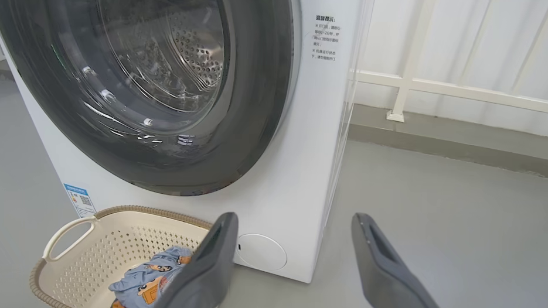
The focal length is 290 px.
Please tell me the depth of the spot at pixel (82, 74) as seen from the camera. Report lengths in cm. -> 47.7 centimetres
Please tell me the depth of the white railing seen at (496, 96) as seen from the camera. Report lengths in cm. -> 100.1 centimetres
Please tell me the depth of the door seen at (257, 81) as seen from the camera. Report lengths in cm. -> 34.6 centimetres
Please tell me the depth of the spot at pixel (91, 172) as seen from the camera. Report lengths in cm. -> 58.5 centimetres
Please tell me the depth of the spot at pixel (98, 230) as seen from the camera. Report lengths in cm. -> 54.6 centimetres
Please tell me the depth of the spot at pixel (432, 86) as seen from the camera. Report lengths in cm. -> 105.6 centimetres
